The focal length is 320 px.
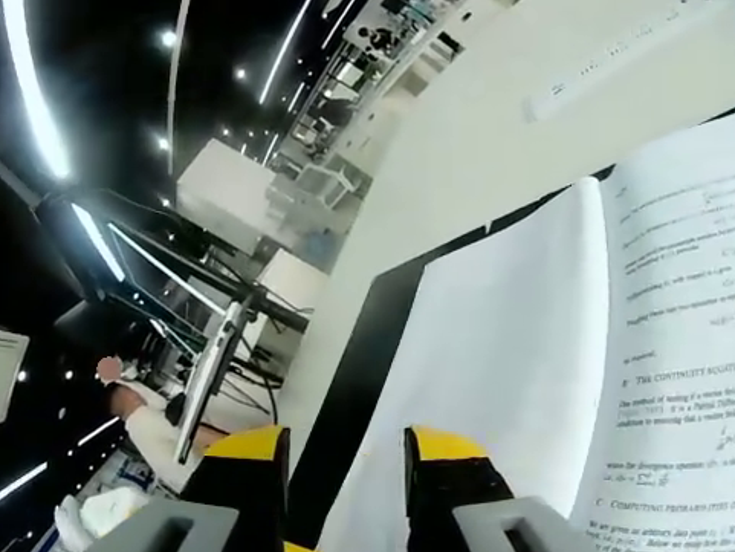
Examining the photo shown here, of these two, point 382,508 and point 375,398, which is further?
point 375,398

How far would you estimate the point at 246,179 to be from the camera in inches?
166.52

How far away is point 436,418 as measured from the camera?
0.183 metres

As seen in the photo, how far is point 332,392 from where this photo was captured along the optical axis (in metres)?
0.332

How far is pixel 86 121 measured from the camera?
191.2 centimetres

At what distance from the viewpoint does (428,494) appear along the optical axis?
73mm

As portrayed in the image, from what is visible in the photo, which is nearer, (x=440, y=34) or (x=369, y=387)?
(x=369, y=387)

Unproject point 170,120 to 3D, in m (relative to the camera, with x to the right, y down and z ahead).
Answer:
(-2.260, -1.886, 2.962)

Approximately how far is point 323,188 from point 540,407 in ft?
10.737

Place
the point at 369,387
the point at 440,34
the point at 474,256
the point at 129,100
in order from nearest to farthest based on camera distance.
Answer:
the point at 474,256, the point at 369,387, the point at 440,34, the point at 129,100

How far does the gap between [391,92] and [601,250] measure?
2.645 meters

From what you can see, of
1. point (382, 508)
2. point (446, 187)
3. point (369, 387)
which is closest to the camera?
point (382, 508)

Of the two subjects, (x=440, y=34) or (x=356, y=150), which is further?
(x=356, y=150)

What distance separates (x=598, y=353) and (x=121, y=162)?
4.176 meters

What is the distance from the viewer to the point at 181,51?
2.270 m

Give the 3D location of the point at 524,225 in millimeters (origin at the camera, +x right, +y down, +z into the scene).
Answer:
(110, -36, 204)

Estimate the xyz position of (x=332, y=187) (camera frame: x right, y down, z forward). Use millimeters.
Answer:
(-340, -888, 3133)

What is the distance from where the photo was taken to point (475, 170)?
0.319 metres

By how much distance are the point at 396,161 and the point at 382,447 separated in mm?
574

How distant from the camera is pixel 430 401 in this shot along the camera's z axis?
0.197m

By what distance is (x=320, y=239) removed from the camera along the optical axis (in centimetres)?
392.5

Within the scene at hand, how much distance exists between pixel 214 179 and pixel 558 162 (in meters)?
4.684

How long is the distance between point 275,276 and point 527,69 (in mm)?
1844
